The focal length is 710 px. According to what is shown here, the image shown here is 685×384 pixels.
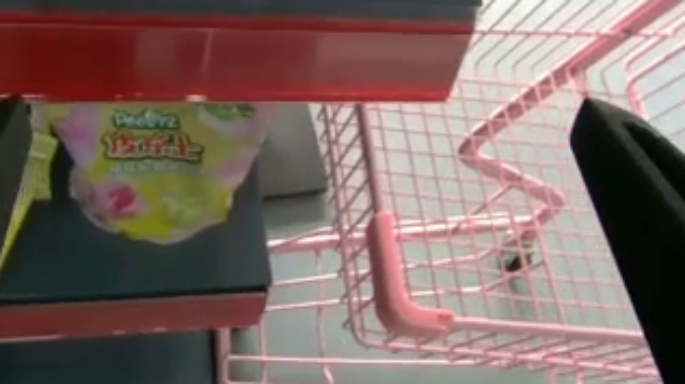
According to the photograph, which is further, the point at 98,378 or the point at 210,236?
the point at 98,378

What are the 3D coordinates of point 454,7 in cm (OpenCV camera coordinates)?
(4.7, -7.9, 31.3)

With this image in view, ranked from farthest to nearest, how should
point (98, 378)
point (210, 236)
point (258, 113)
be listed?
point (98, 378) > point (210, 236) > point (258, 113)

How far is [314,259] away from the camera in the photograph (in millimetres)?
1197

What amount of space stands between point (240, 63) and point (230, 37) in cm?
1.4

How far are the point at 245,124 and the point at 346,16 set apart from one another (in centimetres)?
25.1

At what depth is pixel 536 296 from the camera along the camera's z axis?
1248 mm

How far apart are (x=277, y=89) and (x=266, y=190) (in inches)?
36.10

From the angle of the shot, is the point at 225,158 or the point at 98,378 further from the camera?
the point at 98,378

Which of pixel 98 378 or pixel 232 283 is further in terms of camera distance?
pixel 98 378

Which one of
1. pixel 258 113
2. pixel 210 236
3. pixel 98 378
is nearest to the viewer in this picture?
pixel 258 113

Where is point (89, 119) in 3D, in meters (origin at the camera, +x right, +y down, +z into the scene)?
(-0.190, -0.055, 0.523)

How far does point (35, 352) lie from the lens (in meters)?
0.920

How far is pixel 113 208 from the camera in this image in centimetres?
59.3

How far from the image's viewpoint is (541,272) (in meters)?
1.252

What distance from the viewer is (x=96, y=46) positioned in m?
0.272

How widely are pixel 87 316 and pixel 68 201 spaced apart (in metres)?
0.104

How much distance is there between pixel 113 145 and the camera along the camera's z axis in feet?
1.773

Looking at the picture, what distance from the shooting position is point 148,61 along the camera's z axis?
283mm

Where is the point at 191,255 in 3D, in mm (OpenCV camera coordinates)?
(-138, 57, 651)

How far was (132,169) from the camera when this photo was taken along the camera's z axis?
1.844 ft

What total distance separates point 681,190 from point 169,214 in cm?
53.2

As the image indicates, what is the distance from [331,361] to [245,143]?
59.2 centimetres
